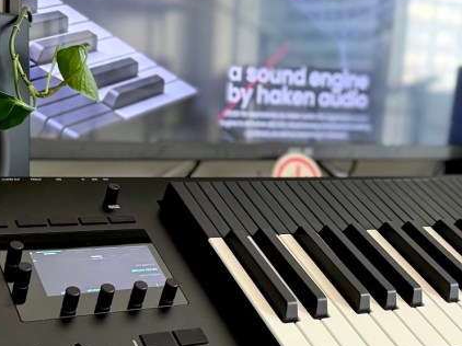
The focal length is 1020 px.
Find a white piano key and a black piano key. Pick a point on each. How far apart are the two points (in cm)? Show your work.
White piano key: pixel (272, 320), depth ≈ 69.7 cm
Black piano key: pixel (264, 277), depth ≈ 72.7 cm
Offset across the image ≈ 2.7 cm
Depth offset = 72.7 - 69.7 = 3.0 cm
Distance = √(offset across the image² + depth offset²) = √(2.7² + 3.0²) = 4.0 cm
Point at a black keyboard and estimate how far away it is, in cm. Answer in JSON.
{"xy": [310, 324], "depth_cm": 70.5}
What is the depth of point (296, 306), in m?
0.70
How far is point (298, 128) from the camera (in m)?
1.26
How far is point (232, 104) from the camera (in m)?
1.20
